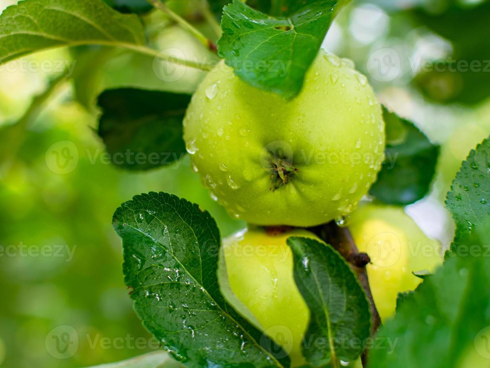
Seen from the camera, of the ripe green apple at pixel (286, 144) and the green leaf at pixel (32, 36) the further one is the green leaf.
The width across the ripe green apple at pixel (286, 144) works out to 6.1 cm.
